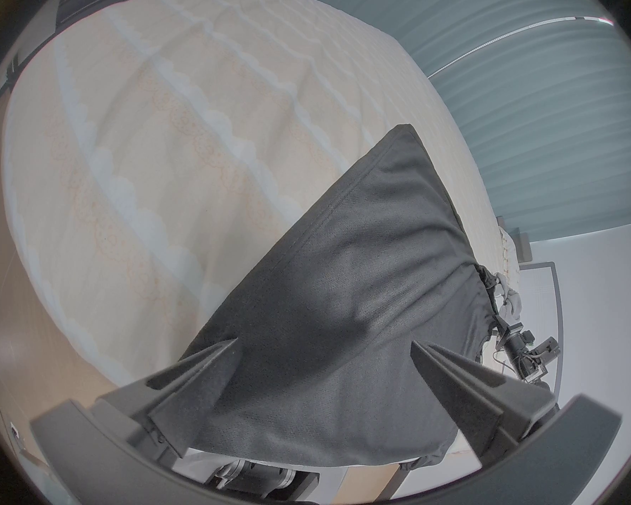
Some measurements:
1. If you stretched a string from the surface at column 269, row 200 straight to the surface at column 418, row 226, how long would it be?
18.3 centimetres
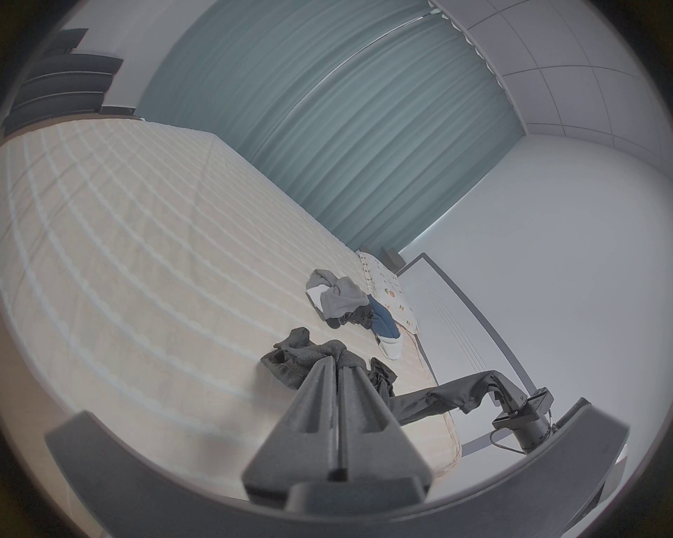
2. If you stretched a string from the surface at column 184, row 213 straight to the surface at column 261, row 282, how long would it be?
29.4 centimetres
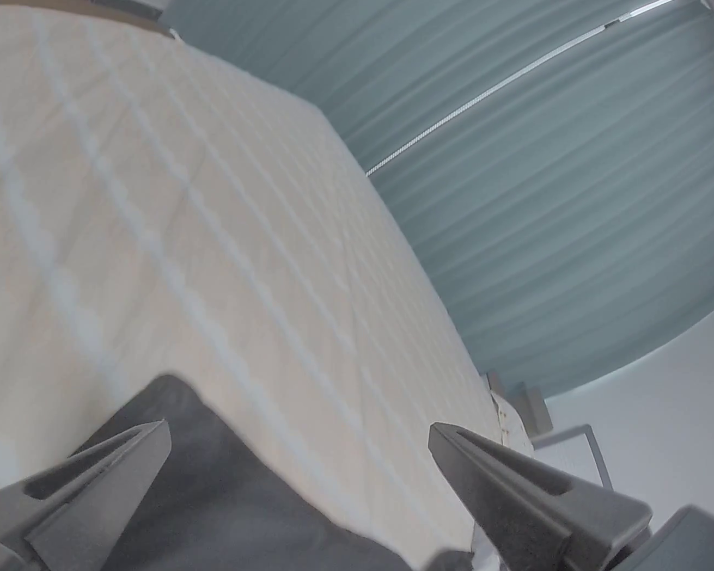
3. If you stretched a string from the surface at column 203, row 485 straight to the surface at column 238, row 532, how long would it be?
3.9 centimetres
